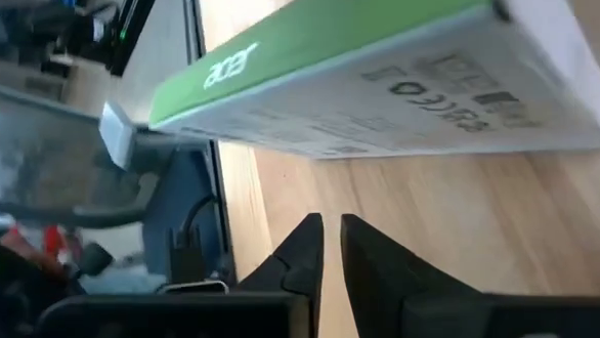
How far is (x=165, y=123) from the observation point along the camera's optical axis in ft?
0.360

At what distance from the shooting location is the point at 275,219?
7.74 inches

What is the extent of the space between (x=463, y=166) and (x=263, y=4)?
0.183 meters

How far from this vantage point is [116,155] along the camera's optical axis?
75.1cm

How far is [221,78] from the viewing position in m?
0.083

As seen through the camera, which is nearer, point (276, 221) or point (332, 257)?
point (332, 257)

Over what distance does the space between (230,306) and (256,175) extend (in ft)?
0.604

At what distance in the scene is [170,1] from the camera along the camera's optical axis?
411mm

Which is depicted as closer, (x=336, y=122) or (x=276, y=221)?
(x=336, y=122)

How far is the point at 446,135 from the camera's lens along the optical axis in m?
0.095

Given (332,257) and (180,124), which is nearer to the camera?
(180,124)

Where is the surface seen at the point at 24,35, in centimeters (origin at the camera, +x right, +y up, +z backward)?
(-38.2, 18.5, -45.3)

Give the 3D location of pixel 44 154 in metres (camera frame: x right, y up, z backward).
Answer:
(-0.768, 0.045, -0.984)

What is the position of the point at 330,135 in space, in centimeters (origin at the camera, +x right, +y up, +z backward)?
(1.0, 1.1, -10.9)

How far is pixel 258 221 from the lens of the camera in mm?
209

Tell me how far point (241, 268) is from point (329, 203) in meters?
0.089

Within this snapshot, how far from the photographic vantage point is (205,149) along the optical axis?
289 mm

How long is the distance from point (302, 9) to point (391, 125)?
4.1cm

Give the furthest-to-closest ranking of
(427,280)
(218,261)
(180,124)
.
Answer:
(218,261) → (180,124) → (427,280)

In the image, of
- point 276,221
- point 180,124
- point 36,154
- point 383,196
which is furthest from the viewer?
point 36,154

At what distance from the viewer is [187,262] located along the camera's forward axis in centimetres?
21.4

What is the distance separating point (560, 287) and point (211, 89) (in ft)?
0.366

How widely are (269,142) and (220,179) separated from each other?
133 millimetres
